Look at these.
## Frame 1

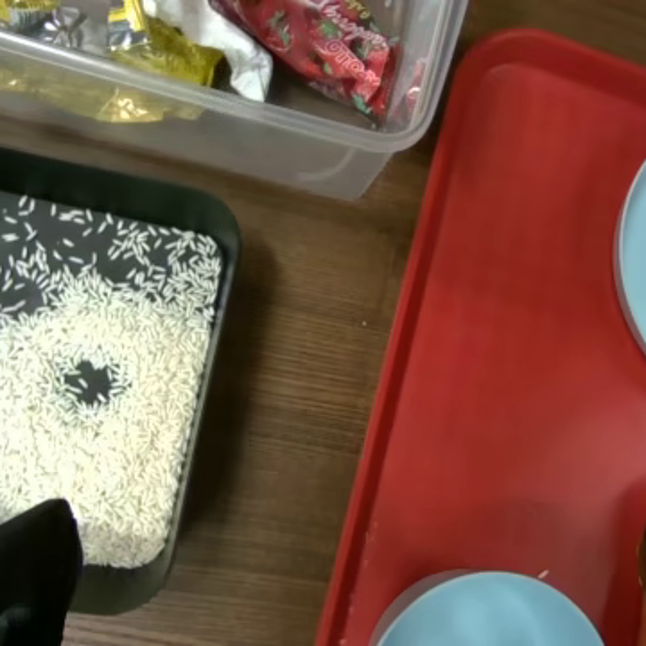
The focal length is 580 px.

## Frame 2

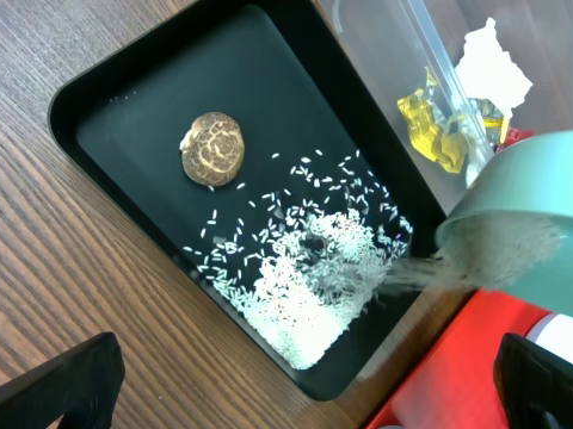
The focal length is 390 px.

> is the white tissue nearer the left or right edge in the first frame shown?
left
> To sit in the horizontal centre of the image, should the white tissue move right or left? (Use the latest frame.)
left
